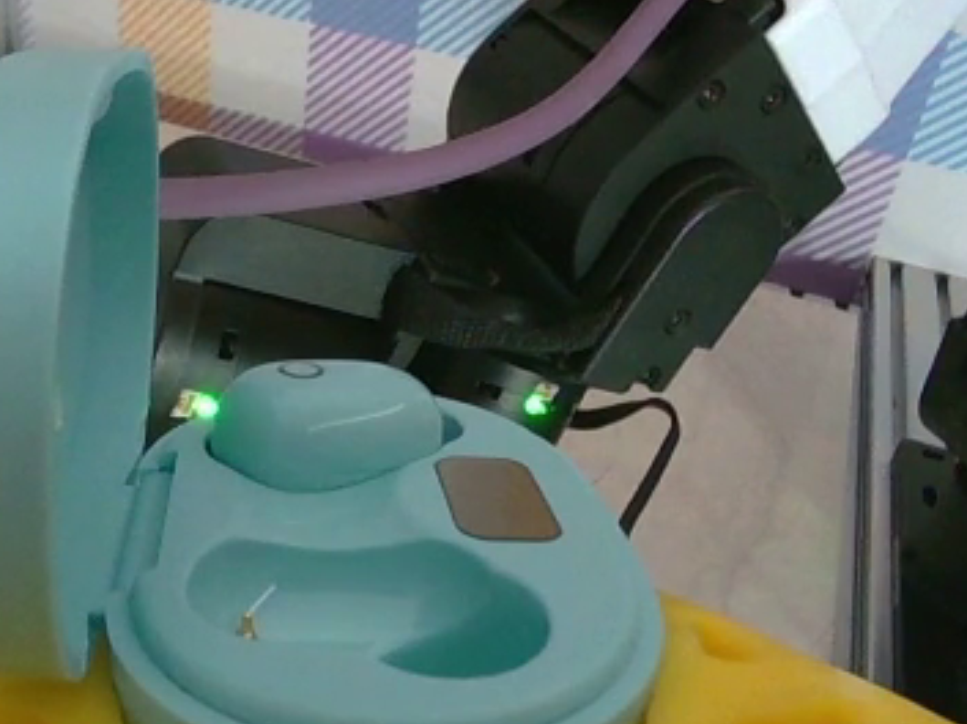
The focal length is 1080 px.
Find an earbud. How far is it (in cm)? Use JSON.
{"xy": [308, 426], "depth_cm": 8.8}
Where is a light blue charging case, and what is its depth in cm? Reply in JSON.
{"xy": [376, 615], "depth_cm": 7.7}
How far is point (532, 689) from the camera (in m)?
0.06
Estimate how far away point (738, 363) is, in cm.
63.1
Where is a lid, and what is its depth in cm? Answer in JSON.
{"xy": [28, 303], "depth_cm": 5.2}
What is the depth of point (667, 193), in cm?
22.2
